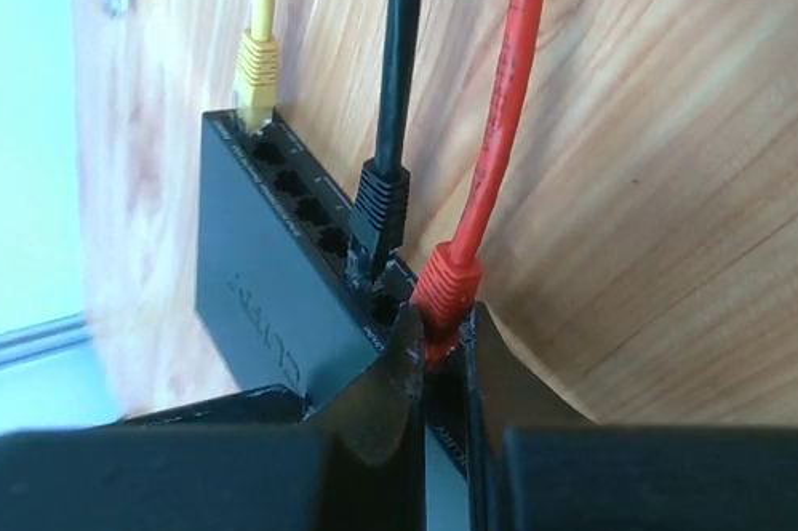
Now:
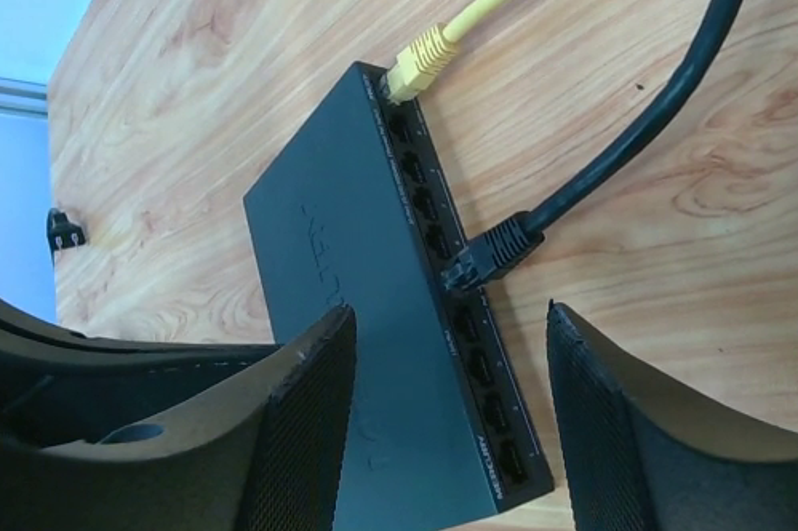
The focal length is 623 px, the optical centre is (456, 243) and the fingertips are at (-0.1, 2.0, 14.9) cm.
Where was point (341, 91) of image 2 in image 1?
[206, 149]
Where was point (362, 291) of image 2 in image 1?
[301, 335]
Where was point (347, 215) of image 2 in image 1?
[256, 265]
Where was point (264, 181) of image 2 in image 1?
[199, 279]
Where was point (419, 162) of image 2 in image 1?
[300, 177]
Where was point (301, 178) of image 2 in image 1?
[217, 255]
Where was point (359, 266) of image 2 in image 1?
[283, 310]
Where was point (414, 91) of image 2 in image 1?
[267, 111]
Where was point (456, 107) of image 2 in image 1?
[315, 103]
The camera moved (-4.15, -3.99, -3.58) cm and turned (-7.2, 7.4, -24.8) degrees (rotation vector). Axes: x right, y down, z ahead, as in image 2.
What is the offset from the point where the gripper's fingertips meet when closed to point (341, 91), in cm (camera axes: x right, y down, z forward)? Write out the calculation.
In image 1: (206, 149)
Lens distortion: small
Without the rotation = (206, 149) rotated by (7.2, -7.4, 24.8) degrees = (186, -64)
Parallax in x = 186 - 341 = -155 px
Pixels from centre = 186 - 456 = -270 px
Depth = (focal length · move right - pixels from centre · move ahead) / parallax = (623 · (-4.15) - (-270) · (-3.58)) / (-155) = (-2585.45 - 966.6) / (-155) = -3552.05 / (-155) = 22.9 cm
Right of the camera = (x - centre x) · depth / focal length = (341 - 456) · 22.9 / 623 = -4.2 cm
Down from the camera = (y - centre y) · depth / focal length = (91 - 243) · 22.9 / 623 = -5.6 cm
Offset = (right, down, depth) - fingertips = (-4.2, -5.6, 22.9) - (-0.1, 2.0, 14.9) = (-4.1, -7.6, 8.0) cm
Between the fingers? no
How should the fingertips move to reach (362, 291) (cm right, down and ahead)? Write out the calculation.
In image 1: (301, 335)
Lens distortion: small
Without the rotation = (301, 335) rotated by (7.2, -7.4, 24.8) degrees = (207, 167)
Parallax in x = 207 - 362 = -155 px
Pixels from centre = 207 - 456 = -249 px
Depth = (focal length · move right - pixels from centre · move ahead) / parallax = (623 · (-4.15) - (-249) · (-3.58)) / (-155) = (-2585.45 - 891.42) / (-155) = -3476.87 / (-155) = 22.4 cm
Right of the camera = (x - centre x) · depth / focal length = (362 - 456) · 22.4 / 623 = -3.4 cm
Down from the camera = (y - centre y) · depth / focal length = (291 - 243) · 22.4 / 623 = 1.7 cm
Offset = (right, down, depth) - fingertips = (-3.4, 1.7, 22.4) - (-0.1, 2.0, 14.9) = (-3.3, -0.3, 7.5) cm
Between the fingers? no
